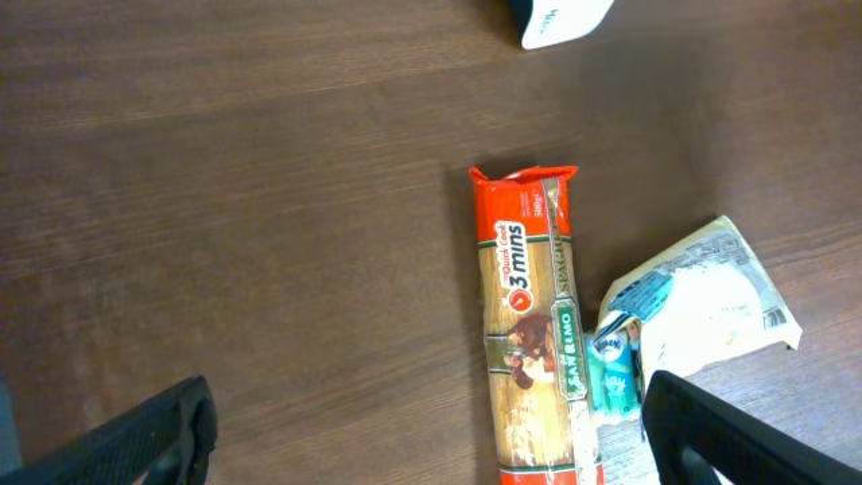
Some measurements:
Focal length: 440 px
The lateral correction needed for the pasta packet at pixel (534, 334) is to the right.
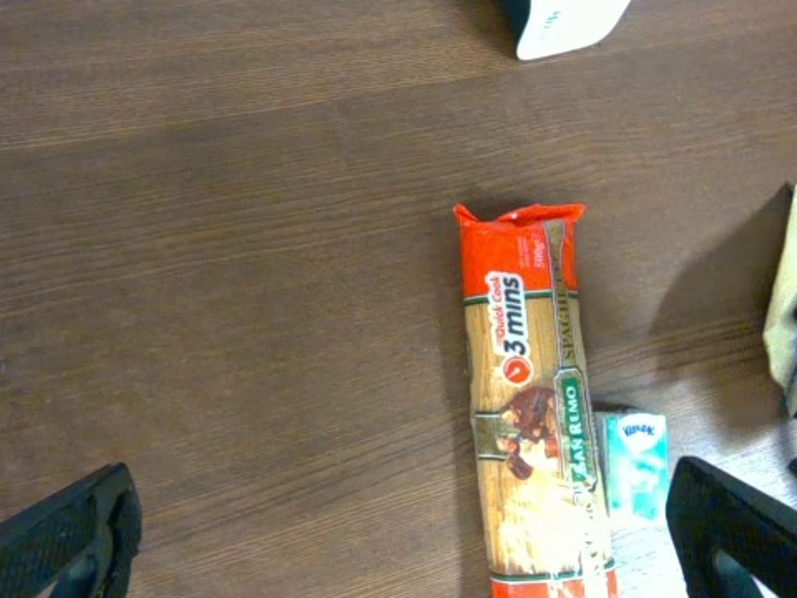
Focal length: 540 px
The lateral correction needed for the long package at pixel (532, 412) is to the right.
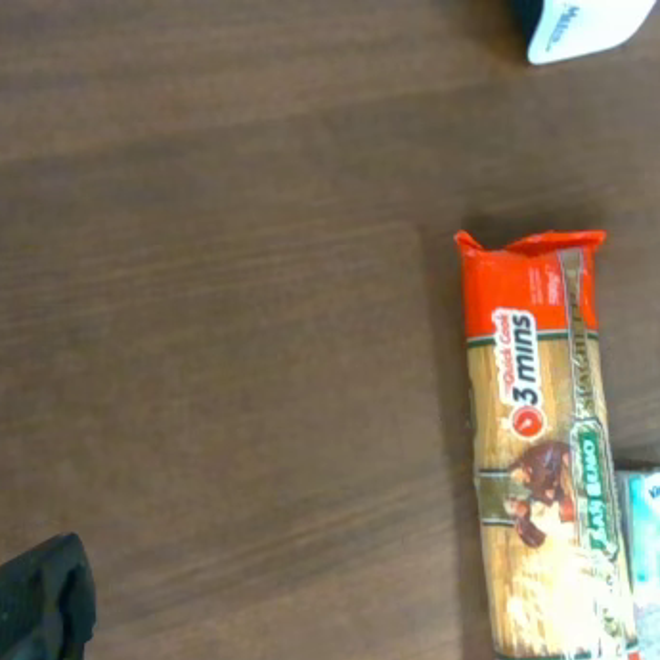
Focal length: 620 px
The lateral correction needed for the long package at pixel (546, 481) is to the right.
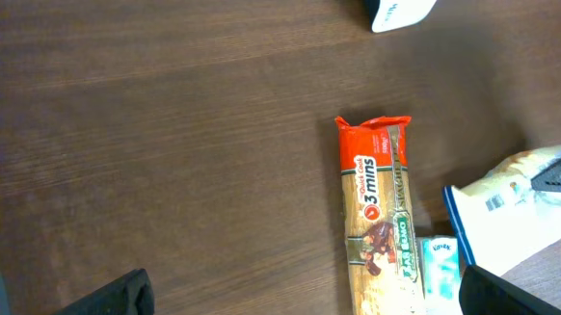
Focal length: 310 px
The lateral correction needed for the long package at pixel (381, 244) is to the right.
